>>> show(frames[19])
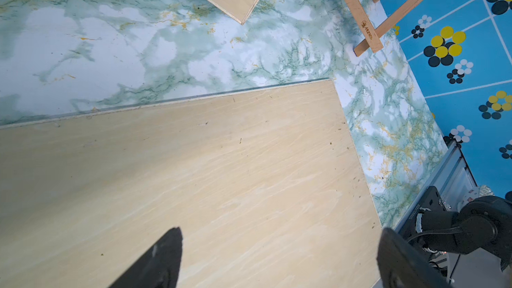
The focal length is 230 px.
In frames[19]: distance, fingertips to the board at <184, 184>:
17.5cm
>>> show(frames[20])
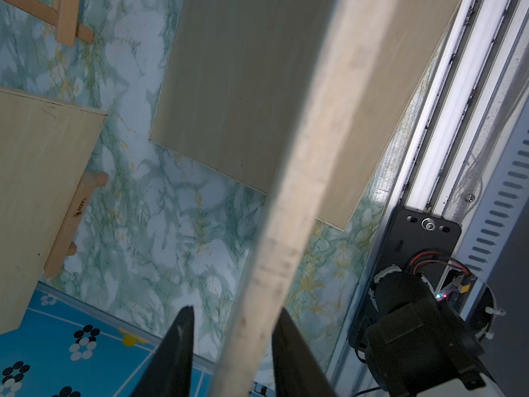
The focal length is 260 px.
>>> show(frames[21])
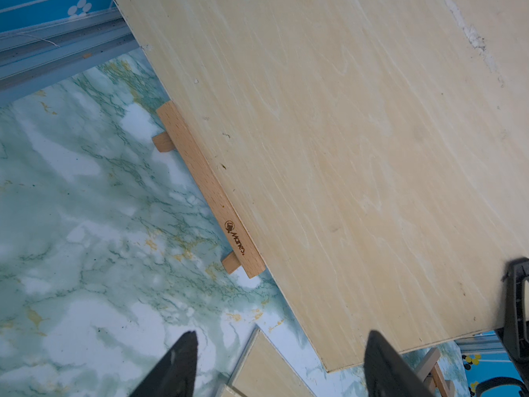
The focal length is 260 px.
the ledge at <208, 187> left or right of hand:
left
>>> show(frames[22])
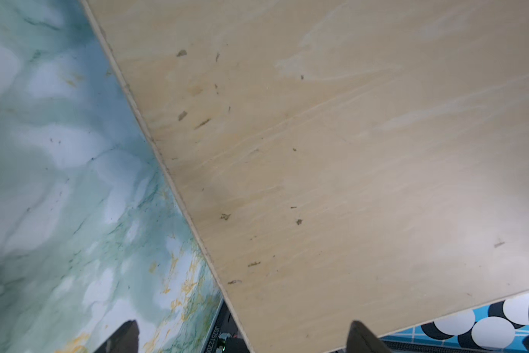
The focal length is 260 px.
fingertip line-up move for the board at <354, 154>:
5.8cm right and 4.5cm up
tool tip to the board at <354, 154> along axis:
6.1cm
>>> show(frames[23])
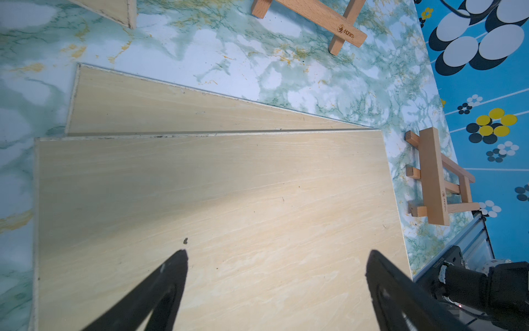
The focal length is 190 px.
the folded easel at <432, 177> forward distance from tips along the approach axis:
26.4cm
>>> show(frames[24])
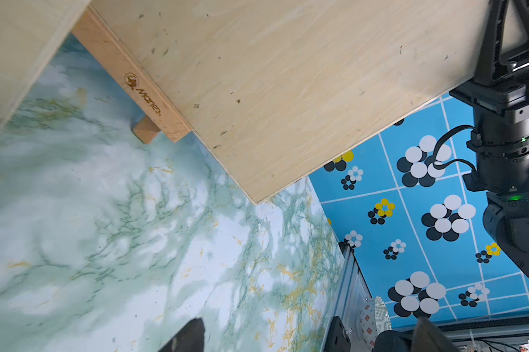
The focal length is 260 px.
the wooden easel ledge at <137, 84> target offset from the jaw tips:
14.2cm left, 6.1cm up and 17.1cm forward
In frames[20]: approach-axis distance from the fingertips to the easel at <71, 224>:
29.7cm
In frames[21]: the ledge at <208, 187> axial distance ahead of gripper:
20.3cm
